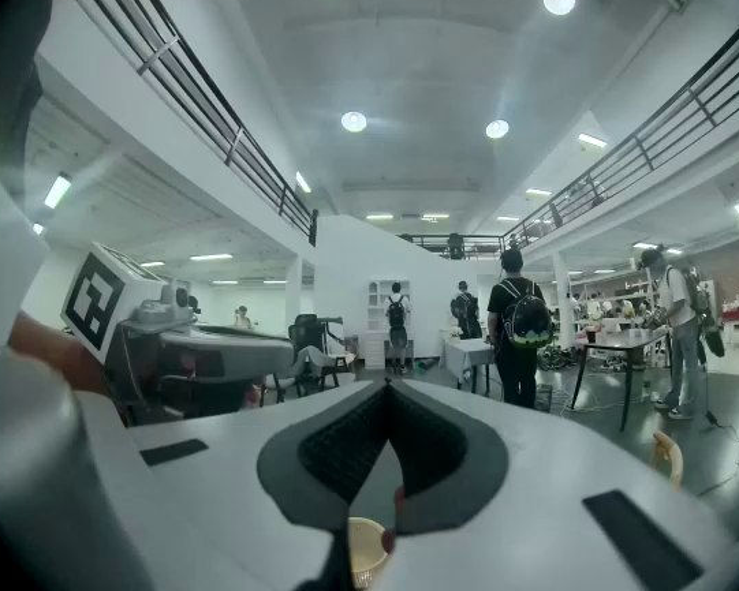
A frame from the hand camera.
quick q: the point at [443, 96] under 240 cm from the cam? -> No
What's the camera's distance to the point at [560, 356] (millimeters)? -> Estimated at 3213 mm.
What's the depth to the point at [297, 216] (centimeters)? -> 473.6 cm, roughly.
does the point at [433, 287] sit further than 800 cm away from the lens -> No
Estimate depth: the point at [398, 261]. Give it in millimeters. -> Around 5205 mm.
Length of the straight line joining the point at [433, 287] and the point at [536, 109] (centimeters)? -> Close to 557.3 cm.
